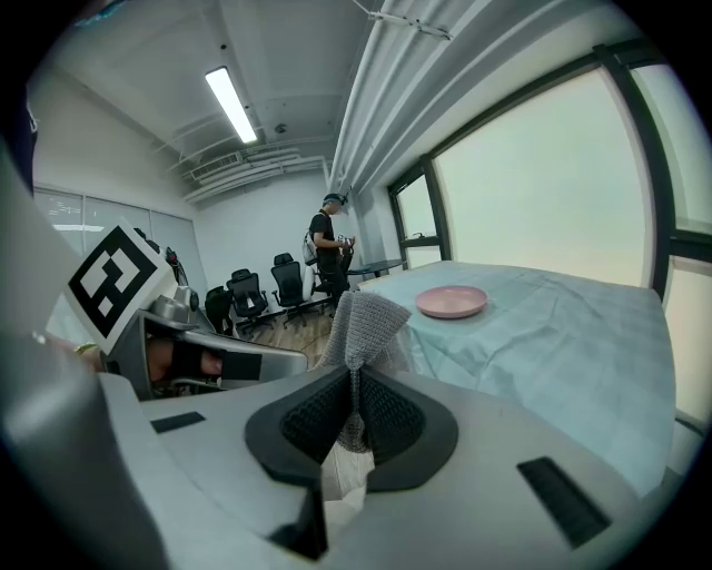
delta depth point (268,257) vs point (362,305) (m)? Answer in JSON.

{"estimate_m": 2.98}

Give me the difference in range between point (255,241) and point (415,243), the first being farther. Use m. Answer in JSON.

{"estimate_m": 0.69}

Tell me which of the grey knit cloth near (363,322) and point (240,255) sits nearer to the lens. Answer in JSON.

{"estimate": "grey knit cloth near (363,322)"}

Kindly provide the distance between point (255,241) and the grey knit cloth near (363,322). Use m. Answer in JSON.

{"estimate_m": 3.58}

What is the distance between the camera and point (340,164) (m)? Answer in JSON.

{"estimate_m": 1.77}

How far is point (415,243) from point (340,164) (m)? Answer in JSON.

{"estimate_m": 1.44}

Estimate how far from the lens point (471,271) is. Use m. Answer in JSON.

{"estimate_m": 0.86}

